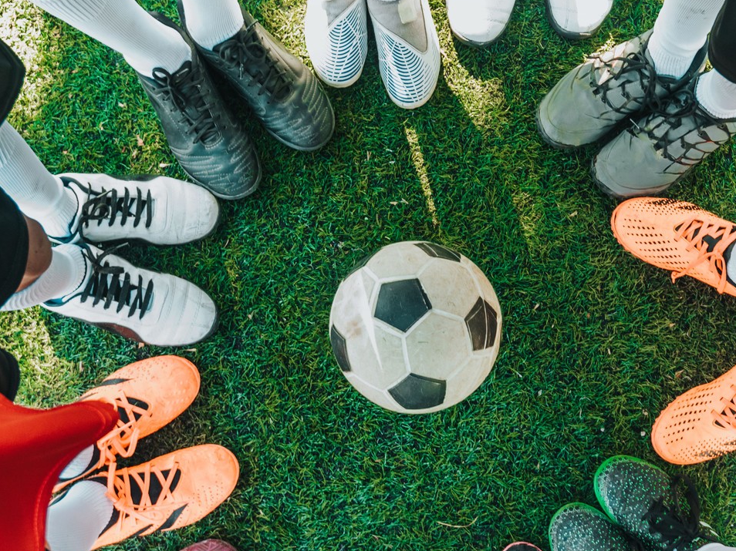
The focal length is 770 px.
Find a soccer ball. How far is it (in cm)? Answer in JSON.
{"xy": [416, 327], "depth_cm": 84.8}
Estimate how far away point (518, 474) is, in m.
1.00
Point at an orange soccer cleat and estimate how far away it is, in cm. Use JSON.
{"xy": [687, 243], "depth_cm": 96.7}
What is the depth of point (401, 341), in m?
0.85
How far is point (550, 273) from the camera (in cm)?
101.9
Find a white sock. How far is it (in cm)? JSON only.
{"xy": [110, 11], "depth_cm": 80.0}
